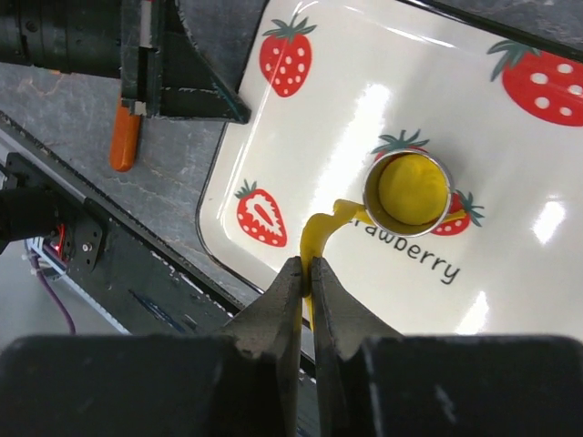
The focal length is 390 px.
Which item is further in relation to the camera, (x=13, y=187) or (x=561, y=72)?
(x=13, y=187)

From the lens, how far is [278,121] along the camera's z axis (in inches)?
13.37

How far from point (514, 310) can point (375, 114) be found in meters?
0.18

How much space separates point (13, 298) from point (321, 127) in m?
0.56

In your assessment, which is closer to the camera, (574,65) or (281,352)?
(281,352)

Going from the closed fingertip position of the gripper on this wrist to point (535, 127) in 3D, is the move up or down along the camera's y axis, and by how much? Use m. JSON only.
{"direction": "up", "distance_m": 0.077}

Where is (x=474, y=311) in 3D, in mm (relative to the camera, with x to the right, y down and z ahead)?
(136, 70, 285)

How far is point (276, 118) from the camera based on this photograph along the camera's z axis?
0.34m

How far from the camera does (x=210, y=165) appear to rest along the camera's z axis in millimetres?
372

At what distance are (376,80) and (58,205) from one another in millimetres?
416

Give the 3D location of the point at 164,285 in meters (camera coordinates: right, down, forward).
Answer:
(-0.140, 0.074, 0.443)

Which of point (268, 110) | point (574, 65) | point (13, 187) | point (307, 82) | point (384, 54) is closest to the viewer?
point (574, 65)

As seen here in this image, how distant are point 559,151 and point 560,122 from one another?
0.061 feet

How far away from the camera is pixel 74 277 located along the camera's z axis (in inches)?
20.35

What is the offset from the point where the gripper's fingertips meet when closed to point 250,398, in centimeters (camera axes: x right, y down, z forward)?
(-1.1, 0.3, -10.3)

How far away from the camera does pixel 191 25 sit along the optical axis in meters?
0.37

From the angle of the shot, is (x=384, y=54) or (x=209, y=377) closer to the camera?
(x=209, y=377)

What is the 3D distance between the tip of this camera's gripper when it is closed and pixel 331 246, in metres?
0.19

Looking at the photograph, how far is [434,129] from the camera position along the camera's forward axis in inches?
11.02

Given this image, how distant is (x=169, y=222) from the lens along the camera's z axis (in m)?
0.43

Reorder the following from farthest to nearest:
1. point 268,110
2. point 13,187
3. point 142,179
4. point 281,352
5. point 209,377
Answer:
point 13,187
point 142,179
point 268,110
point 281,352
point 209,377

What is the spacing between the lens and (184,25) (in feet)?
0.93

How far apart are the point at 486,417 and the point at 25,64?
12.87 inches

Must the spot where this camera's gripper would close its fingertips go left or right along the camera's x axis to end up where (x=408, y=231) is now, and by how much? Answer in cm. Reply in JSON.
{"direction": "right", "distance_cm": 7.7}

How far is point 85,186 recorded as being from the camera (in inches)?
19.16

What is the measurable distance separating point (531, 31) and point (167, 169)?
0.34 meters

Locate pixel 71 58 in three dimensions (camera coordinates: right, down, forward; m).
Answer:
(-0.147, -0.107, 0.270)
